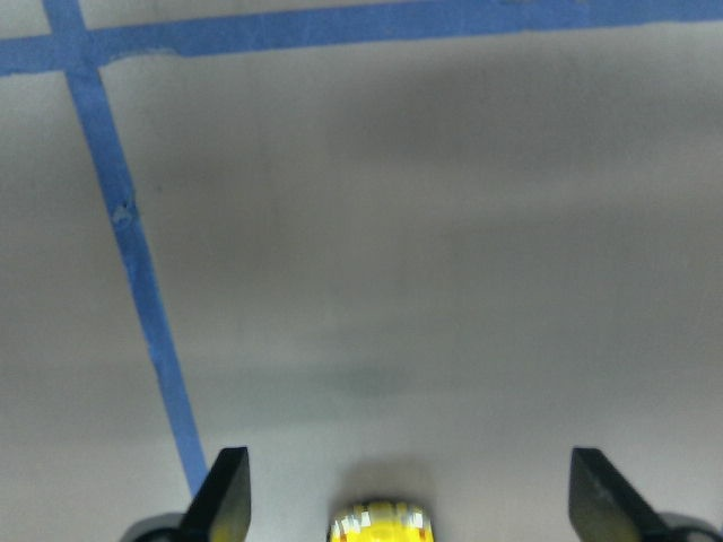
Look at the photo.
Compared with the spot at (x=315, y=443), is the spot at (x=617, y=278) closer to the camera?
[a] Yes
[b] No
a
closer one? the spot at (x=463, y=335) / the spot at (x=454, y=85)
[a] the spot at (x=463, y=335)
[b] the spot at (x=454, y=85)
b
Measure the straight-line distance from the spot at (x=454, y=85) to the spot at (x=617, y=278).
[a] 9.1cm
[b] 20.1cm
[c] 4.2cm
[d] 44.0cm
a
Please verify whether the lens is less than 39cm from the spot at (x=63, y=428).
[a] Yes
[b] No
a
